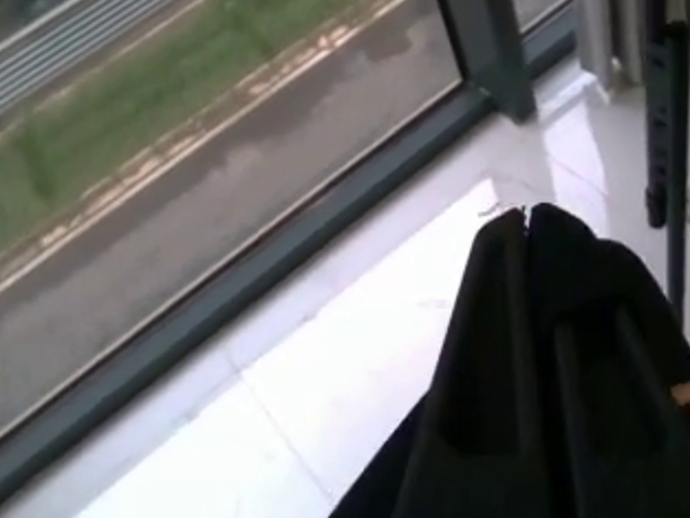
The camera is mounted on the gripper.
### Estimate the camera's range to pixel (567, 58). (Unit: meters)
1.653m.

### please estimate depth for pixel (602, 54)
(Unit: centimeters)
Around 150.3cm.

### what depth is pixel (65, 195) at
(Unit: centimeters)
Pixel (65, 195) sits about 131.5cm away.

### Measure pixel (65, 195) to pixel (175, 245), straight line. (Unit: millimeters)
They're about 238mm apart.

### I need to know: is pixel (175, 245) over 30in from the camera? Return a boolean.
True

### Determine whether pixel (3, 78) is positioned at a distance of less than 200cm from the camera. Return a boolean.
True

